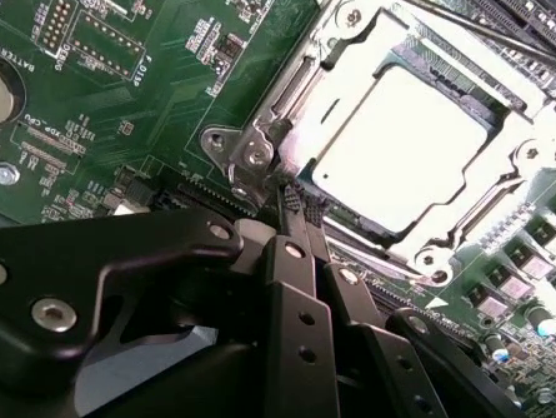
- the cpu cover at (536, 153) depth value: 6 inches
- greater camera distance (the thin lever rod at (506, 45), the surface at (115, 307)): the thin lever rod at (506, 45)
- distance camera to the surface at (440, 48): 6 inches
- depth at the surface at (310, 361): 3 inches
- the surface at (319, 214) depth from viewpoint: 6 inches
- Euclidean the surface at (319, 214)–the cpu cover at (536, 153): 3 inches
